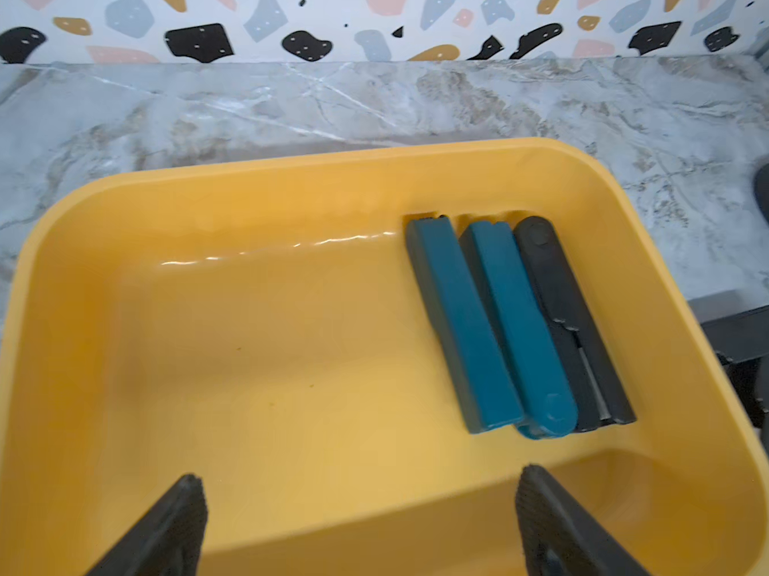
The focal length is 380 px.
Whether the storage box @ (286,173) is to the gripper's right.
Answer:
No.
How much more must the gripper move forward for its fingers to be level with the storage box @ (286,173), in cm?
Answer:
16.3
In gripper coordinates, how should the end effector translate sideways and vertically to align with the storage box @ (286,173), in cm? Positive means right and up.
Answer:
(-3.9, 3.6)
